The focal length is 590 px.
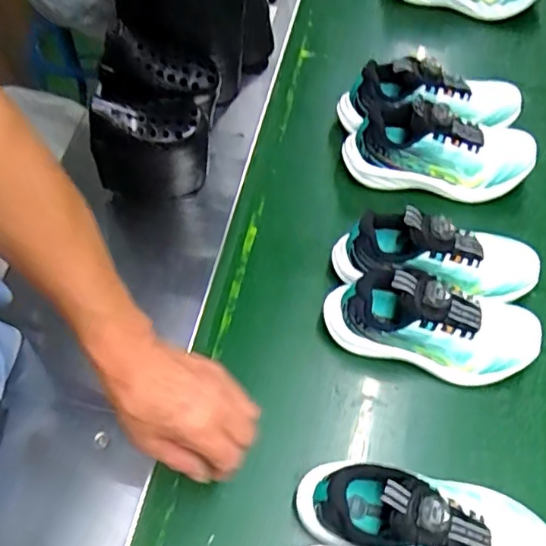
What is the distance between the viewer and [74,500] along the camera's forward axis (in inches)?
22.69

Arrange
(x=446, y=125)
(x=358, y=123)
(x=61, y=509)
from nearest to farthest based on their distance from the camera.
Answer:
(x=61, y=509) < (x=446, y=125) < (x=358, y=123)

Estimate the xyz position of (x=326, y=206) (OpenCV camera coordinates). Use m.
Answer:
(0.071, -0.087, 0.779)

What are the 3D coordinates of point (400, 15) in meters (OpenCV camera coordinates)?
(0.207, -0.418, 0.960)

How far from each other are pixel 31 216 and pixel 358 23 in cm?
72.1

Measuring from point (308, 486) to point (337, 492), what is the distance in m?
0.06

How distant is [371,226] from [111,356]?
0.32 meters

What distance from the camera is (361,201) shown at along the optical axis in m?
0.78

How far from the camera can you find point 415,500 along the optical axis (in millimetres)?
484

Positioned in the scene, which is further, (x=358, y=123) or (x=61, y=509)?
(x=358, y=123)

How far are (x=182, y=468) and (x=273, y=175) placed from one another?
0.43m

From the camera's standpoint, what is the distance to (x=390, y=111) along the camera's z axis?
747 mm

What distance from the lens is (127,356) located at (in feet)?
1.48

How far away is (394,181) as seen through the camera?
749 mm

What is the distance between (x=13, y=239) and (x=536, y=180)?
0.67m

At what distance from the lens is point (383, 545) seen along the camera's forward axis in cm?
49.6

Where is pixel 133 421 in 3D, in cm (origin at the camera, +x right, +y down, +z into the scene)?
(-10.9, 11.6, 46.1)

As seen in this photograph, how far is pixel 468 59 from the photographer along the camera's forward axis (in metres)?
0.94

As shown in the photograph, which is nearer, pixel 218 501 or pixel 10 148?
pixel 10 148

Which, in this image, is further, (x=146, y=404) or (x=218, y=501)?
(x=218, y=501)

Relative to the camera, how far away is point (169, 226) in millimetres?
754

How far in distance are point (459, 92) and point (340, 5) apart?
0.31m

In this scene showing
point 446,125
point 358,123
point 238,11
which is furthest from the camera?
point 358,123
